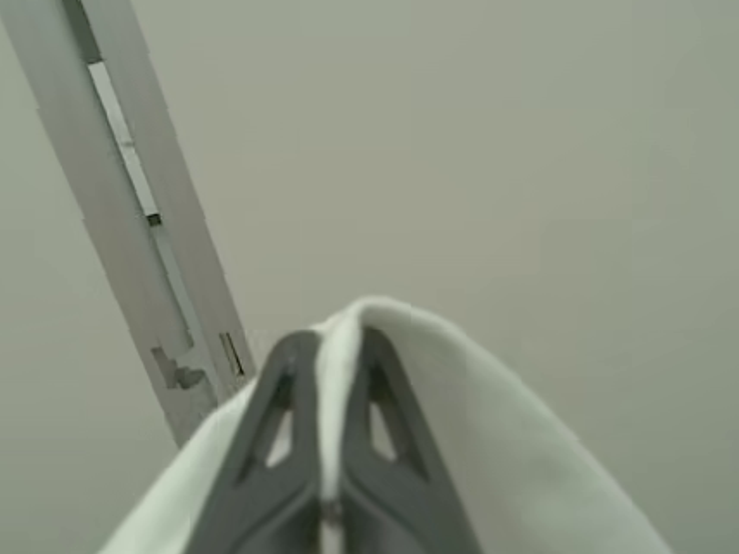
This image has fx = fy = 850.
distance from camera to the metal strip seen at [80, 102]? Reply in plain English. Answer: Depth: 52.5 centimetres.
Depth to the point at [361, 54], please. Reply in plain English. Answer: I'd say 50.5 centimetres.
The point at [605, 239] is how far from the camera? Reply in plain English. Answer: 54.1 centimetres or so.
the depth at the point at [145, 18]? Reply in plain English. Answer: Maybe 50.2 centimetres.
From this vantage point, how far off is the point at [342, 235]? Reply in plain English. Answer: I'd estimate 54.8 centimetres.
The point at [328, 180] is how far from the camera? Reply in plain English. Answer: Somewhere near 53.4 centimetres.
